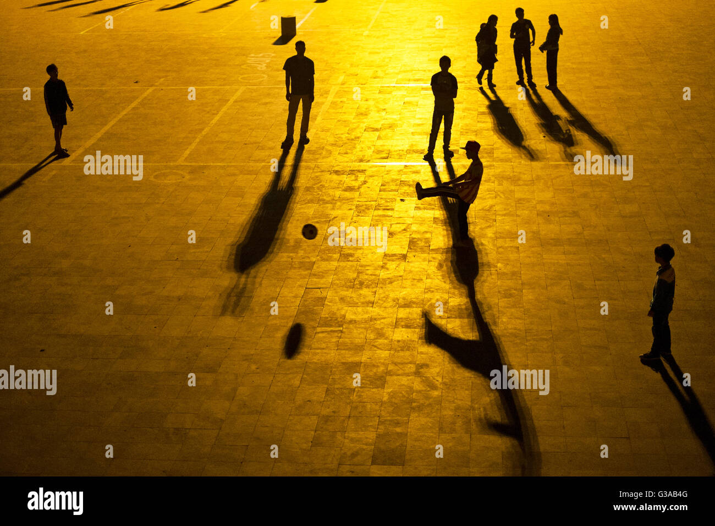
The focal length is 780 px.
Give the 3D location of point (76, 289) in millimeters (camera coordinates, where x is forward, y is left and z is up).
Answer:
(11156, 4018, -382)

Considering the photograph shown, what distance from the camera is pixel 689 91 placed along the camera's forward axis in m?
18.4

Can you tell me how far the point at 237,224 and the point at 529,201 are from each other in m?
4.98

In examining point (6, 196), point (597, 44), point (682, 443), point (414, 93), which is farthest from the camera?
point (597, 44)

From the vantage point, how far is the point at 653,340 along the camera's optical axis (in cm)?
920

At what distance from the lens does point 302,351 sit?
961 centimetres

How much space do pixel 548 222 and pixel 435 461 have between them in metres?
5.98

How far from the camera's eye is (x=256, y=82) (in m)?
20.5

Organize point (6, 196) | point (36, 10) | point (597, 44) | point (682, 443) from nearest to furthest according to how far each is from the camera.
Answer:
point (682, 443) → point (6, 196) → point (597, 44) → point (36, 10)

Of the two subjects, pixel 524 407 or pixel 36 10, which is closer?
pixel 524 407

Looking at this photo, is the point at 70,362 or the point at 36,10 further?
the point at 36,10

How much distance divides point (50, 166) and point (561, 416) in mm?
11571

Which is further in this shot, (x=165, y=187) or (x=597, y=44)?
(x=597, y=44)

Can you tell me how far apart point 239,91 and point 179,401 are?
1244 centimetres

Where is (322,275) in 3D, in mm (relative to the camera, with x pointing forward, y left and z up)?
(11305, 514, -187)

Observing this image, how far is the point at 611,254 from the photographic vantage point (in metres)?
11.5

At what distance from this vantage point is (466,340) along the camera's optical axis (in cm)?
967

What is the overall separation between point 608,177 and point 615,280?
391cm

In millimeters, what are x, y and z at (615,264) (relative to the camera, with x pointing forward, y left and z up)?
(11195, -3700, -20)

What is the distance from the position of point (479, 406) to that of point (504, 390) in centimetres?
41

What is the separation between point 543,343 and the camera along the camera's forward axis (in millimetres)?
9508

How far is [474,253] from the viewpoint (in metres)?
11.7

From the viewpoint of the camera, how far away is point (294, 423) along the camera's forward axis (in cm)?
837
